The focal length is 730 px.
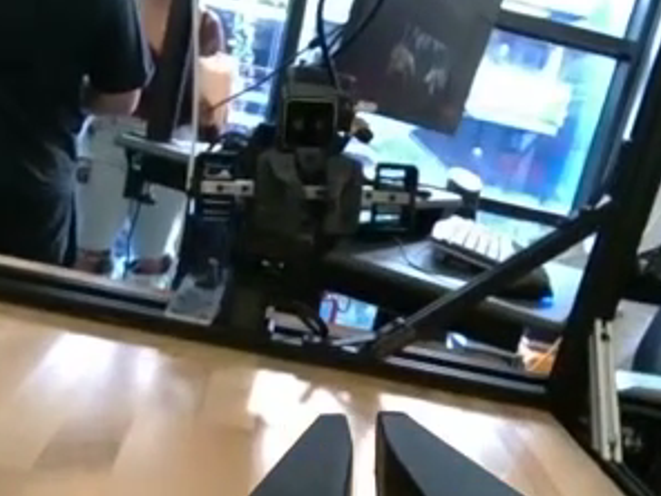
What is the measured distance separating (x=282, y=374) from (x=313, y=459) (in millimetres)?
632

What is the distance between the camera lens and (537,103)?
3761 mm

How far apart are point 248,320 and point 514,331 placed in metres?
0.40

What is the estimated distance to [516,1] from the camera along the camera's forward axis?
3672 millimetres

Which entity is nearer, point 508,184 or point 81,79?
point 81,79

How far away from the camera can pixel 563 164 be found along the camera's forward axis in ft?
12.52

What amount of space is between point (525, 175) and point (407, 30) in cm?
279.8

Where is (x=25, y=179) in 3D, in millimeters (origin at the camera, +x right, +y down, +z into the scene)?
(-551, -122, 1289)

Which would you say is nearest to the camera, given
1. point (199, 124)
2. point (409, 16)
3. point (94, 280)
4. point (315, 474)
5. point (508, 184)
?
point (315, 474)

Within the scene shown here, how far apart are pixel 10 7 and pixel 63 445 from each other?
3.256 feet

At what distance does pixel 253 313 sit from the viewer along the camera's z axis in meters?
0.75

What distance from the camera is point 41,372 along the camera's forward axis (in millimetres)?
578

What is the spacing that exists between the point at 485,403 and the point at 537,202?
322.9cm

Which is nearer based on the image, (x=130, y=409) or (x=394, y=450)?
(x=394, y=450)

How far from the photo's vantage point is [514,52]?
3713 millimetres

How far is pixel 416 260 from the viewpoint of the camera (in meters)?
1.14

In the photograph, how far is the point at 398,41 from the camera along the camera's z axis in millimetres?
1150

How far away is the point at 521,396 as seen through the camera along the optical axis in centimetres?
79.3

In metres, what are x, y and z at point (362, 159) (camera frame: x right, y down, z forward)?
(0.026, -0.073, 0.620)

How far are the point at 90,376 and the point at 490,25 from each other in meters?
1.10

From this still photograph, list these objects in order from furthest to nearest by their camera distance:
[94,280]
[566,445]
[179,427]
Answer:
[94,280] > [566,445] > [179,427]

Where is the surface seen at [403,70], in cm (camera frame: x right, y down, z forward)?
(11.3, -28.0, 119.0)

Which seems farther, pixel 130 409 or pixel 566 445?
pixel 566 445
